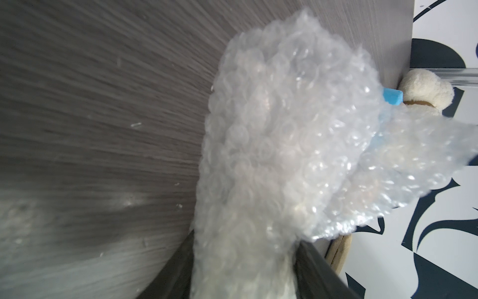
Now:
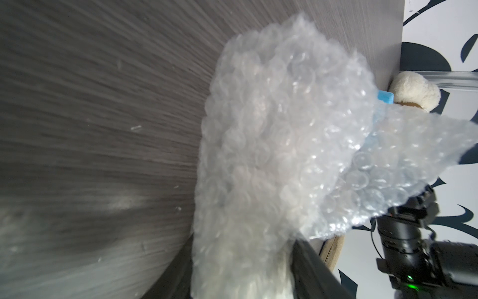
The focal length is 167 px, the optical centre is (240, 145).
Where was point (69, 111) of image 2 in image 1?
[70, 107]
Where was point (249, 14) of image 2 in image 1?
[249, 10]
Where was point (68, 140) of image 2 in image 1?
[70, 136]
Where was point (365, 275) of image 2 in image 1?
[373, 279]
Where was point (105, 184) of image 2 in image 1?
[106, 180]
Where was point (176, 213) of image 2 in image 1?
[176, 210]
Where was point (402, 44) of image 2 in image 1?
[413, 41]
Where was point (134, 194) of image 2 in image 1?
[135, 191]
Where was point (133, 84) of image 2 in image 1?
[132, 81]
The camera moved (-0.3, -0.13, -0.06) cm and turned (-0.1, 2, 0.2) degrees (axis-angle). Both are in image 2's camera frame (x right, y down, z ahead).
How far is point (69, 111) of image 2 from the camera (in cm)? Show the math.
Match in image 1: (70, 107)
Lens distortion: small
Without the rotation = (70, 107) rotated by (0.1, -2, -0.2) degrees = (57, 106)
Disparity in x = 57 - 69 = -12 px
Pixels from centre = 57 - 240 = -183 px
Depth = (focal length * move right - pixels from centre * move ahead) / disparity = (167 * (-0.3) - (-183) * (-0.06)) / (-12) = (-50.1 - 10.98) / (-12) = -61.08 / (-12) = 5.1 cm
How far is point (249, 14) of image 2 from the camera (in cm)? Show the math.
Match in image 1: (249, 10)
Lens distortion: small, but non-square pixels can throw off triangulation
Depth by eye ~ 8.5 cm
